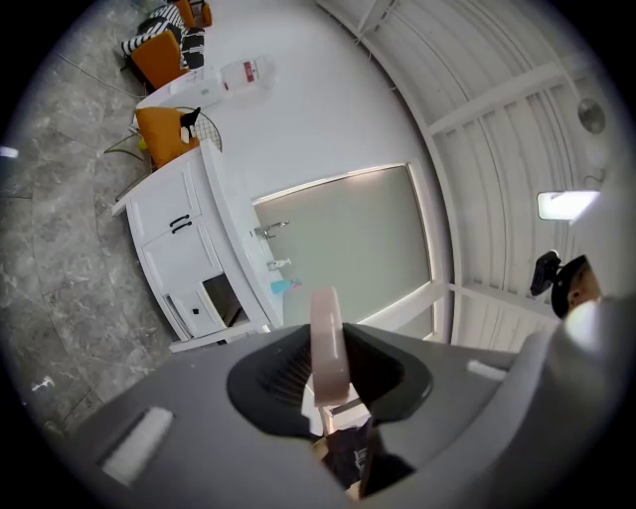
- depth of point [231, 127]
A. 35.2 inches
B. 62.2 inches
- A
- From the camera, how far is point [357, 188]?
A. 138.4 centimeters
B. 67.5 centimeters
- A
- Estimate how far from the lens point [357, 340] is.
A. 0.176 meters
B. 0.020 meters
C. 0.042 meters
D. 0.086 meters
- D
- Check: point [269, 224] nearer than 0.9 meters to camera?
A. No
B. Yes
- A
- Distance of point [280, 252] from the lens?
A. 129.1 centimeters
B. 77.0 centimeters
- A
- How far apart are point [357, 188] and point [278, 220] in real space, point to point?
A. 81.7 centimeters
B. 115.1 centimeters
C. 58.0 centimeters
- A
